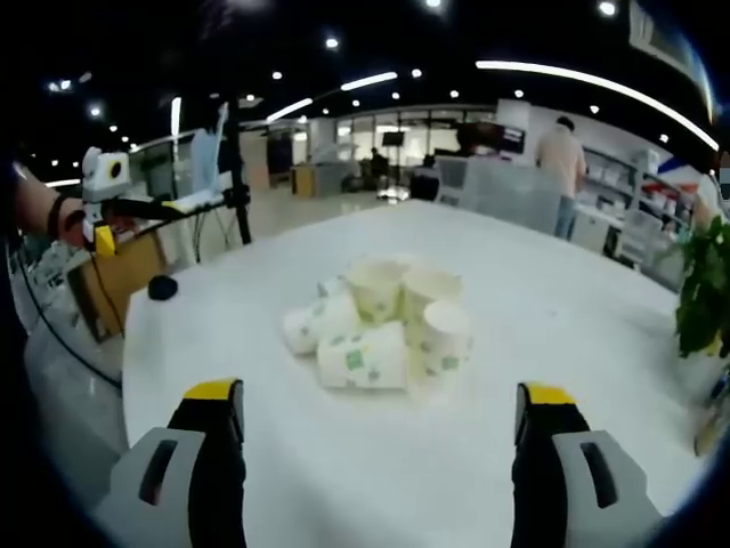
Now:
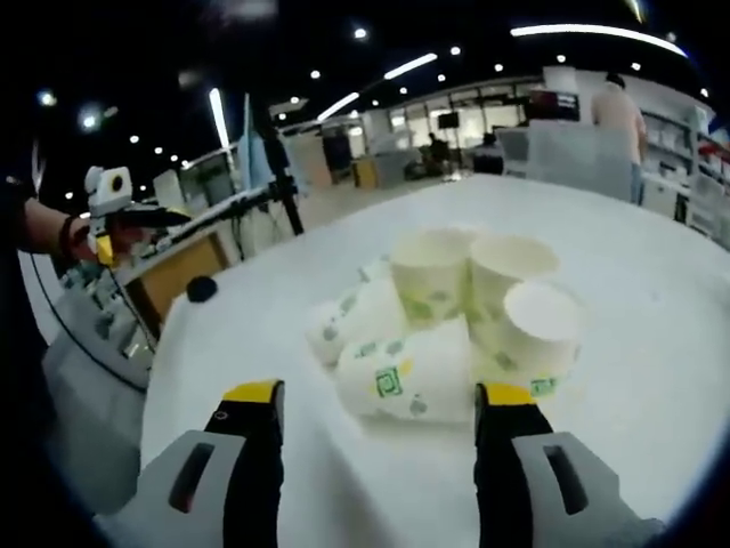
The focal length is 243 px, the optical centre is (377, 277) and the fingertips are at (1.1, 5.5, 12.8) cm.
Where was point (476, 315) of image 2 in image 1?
[406, 319]
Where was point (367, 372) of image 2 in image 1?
[340, 354]
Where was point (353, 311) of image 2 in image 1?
[322, 315]
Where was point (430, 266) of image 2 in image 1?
[374, 286]
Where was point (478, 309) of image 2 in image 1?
[407, 316]
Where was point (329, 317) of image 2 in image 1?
[304, 320]
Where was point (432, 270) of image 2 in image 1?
[376, 289]
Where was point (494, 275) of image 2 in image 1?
[418, 295]
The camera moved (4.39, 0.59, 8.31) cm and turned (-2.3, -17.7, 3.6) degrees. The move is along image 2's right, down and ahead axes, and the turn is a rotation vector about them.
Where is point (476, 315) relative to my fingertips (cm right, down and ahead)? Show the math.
Match in image 1: (406, 319)
Lens distortion: too large to triangulate
Estimated depth ≈ 18.1 cm
Right of the camera ≈ 7.9 cm
Down from the camera ≈ 3.0 cm
Offset = (right, down, depth) - fingertips = (7.9, 3.0, 18.1) - (1.1, 5.5, 12.8) = (6.8, -2.5, 5.3) cm
Between the fingers? no
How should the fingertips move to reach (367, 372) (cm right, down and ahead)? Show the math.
Match in image 1: (340, 354)
Lens distortion: small
With the camera's turn undone = (340, 354) rotated by (2.3, 17.7, -3.6) degrees = (420, 343)
Disparity in x = 420 - 367 = 53 px
Pixels from centre = 420 - 377 = 43 px
Depth = (focal length × move right - pixels from centre × move ahead) / disparity = (243 × 4.39 - 43 × 8.31) / 53 = (1066.77 - 357.33) / 53 = 709.44 / 53 = 13.4 cm
Right of the camera ≈ -0.6 cm
Down from the camera ≈ 5.6 cm
Offset = (right, down, depth) - fingertips = (-0.6, 5.6, 13.4) - (1.1, 5.5, 12.8) = (-1.7, 0.1, 0.6) cm
Between the fingers? maybe
